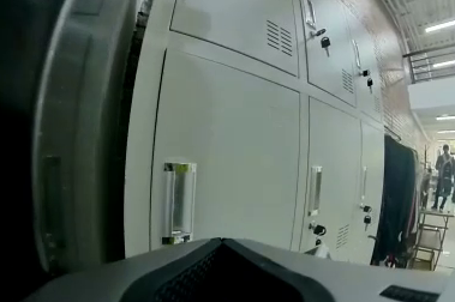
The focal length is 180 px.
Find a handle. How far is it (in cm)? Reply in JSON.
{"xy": [180, 175], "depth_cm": 22.3}
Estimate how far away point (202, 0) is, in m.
0.241
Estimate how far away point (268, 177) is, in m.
0.292
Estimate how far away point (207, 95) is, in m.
0.243
